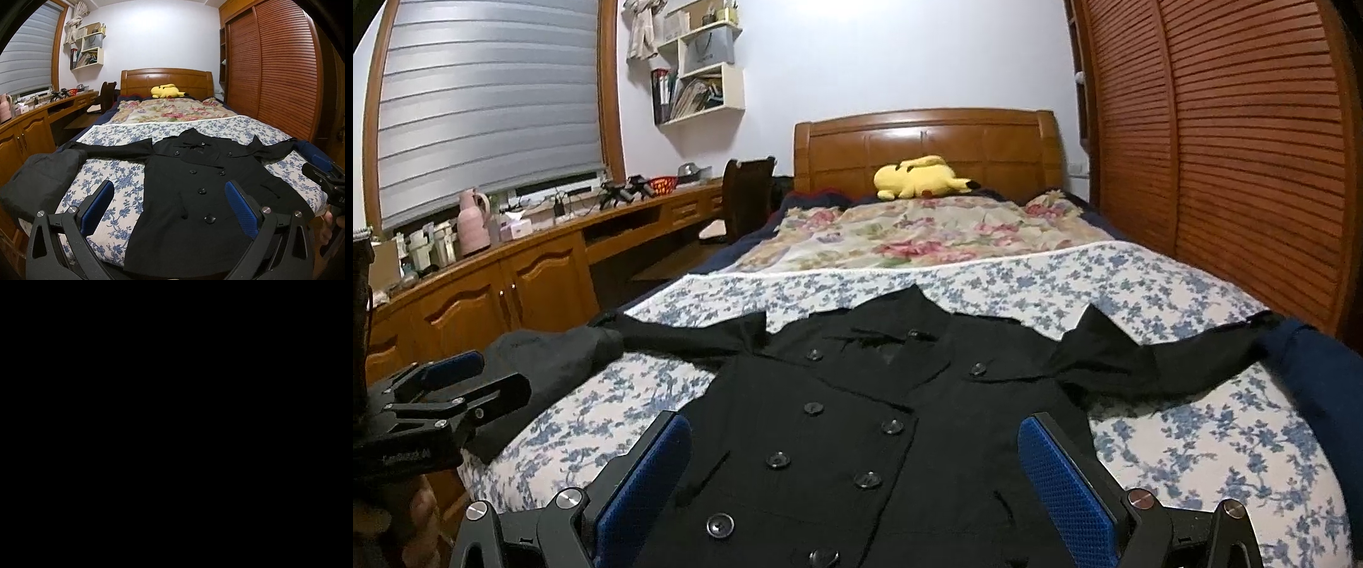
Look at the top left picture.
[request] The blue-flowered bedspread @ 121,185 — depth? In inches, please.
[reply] 14.5 inches
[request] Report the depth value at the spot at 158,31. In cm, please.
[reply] 147.9 centimetres
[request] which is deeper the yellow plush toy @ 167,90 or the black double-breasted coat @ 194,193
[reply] the yellow plush toy
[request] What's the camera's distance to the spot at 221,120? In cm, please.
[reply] 95.9 centimetres
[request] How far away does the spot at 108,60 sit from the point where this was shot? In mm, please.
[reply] 1576 millimetres
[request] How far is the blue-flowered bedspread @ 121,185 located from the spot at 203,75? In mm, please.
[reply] 2066 millimetres
